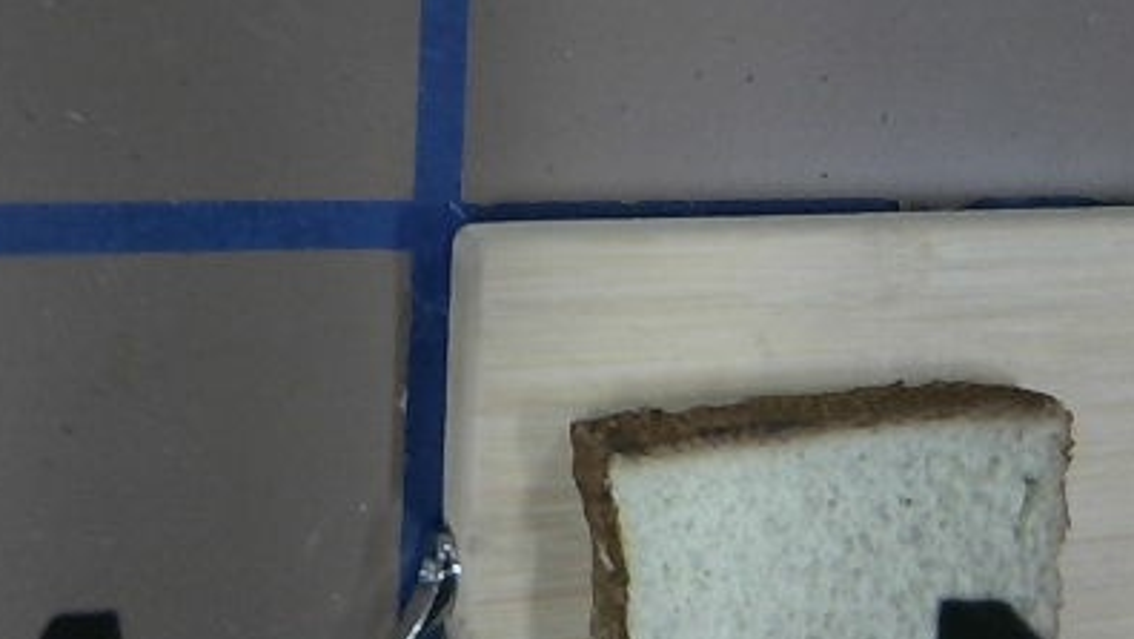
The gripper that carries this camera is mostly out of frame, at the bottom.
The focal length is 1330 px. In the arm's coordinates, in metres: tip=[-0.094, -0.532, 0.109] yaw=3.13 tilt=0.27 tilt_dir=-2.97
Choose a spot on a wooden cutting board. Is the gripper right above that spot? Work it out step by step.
Wooden cutting board: pixel (1123, 310)
Spot straight below the gripper: (343, 417)
Gap right in the picture ≈ 0.170 m
Gap up in the picture ≈ 0.013 m
Picture right, in the arm's axes = (cos(yaw), sin(yaw)) = (cos(3.13), sin(3.13)) = (-1.000, 0.012)
Picture up, in the arm's axes = (-sin(yaw), cos(yaw)) = (-0.012, -1.000)
Move = gap right × picture right + gap up × picture up = 0.170 × (-1.000, 0.012) + 0.013 × (-0.012, -1.000) = (-0.170, -0.011) m
Goal = tip + move = (-0.094, -0.532) + (-0.170, -0.011) = (-0.264, -0.543) m
Length of the move = √((-0.170)² + (-0.011)²) = 0.170 m
Lined up (within 0.02 m)? 0.170 ≥ 0.02, so no
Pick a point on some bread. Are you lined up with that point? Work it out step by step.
Bread: pixel (780, 540)
Spot straight below the gripper: (343, 417)
Gap right in the picture ≈ 0.081 m
Gap up in the picture ≈ -0.025 m
Picture right, in the arm's axes = (cos(yaw), sin(yaw)) = (cos(3.13), sin(3.13)) = (-1.000, 0.012)
Picture up, in the arm's axes = (-sin(yaw), cos(yaw)) = (-0.012, -1.000)
Move = gap right × picture right + gap up × picture up = 0.081 × (-1.000, 0.012) + (-0.025) × (-0.012, -1.000) = (-0.081, 0.026) m
Goal = tip + move = (-0.094, -0.532) + (-0.081, 0.026) = (-0.175, -0.506) m
Length of the move = √((-0.081)² + 0.026²) = 0.085 m
Lined up (within 0.02 m)? 0.085 ≥ 0.02, so no
